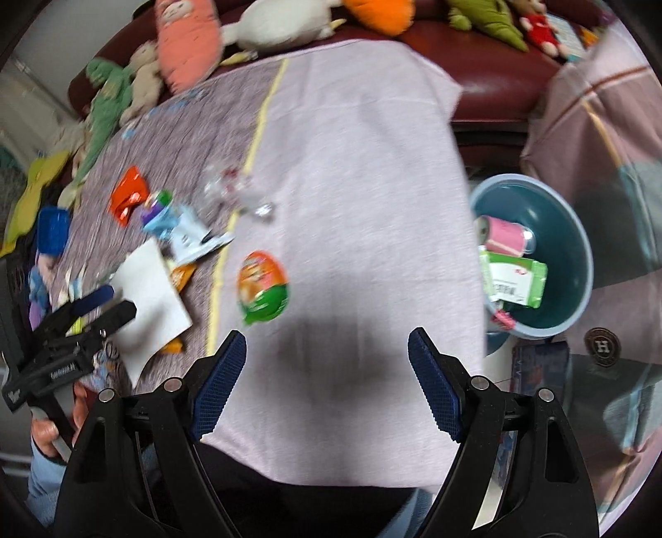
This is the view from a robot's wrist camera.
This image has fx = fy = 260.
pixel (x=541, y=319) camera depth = 27.6 centimeters
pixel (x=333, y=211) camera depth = 25.6 centimeters
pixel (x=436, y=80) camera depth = 39.4 centimeters
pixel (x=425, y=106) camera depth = 28.1 centimeters
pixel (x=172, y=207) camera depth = 25.7 centimeters
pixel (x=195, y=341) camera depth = 24.5 centimeters
